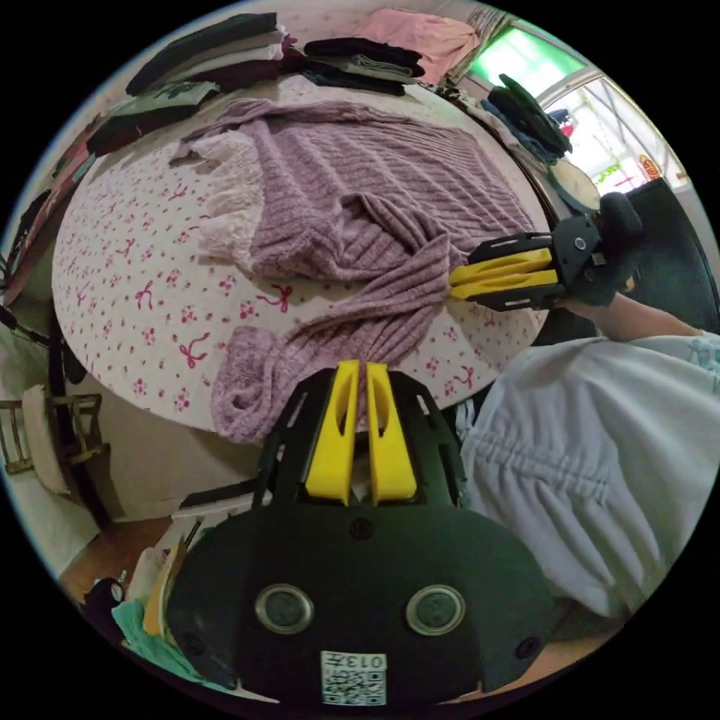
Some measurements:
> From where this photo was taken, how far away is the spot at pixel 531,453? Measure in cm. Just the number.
16.6
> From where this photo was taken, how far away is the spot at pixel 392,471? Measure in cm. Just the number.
6.7
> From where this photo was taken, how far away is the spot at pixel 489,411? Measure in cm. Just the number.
23.8
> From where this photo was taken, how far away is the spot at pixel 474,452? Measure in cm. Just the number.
21.7
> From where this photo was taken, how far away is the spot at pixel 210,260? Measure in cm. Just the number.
16.9
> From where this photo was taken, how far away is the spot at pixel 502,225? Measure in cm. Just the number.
30.3
